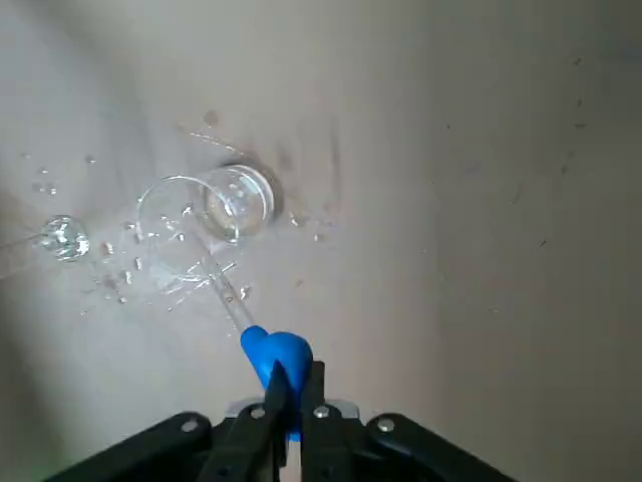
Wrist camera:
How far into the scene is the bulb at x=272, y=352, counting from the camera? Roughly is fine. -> About 15 cm.
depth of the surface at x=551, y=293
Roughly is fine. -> Roughly 42 cm from the viewpoint.
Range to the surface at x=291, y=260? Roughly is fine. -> About 45 cm from the camera.
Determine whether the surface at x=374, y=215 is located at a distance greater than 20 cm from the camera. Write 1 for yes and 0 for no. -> 1
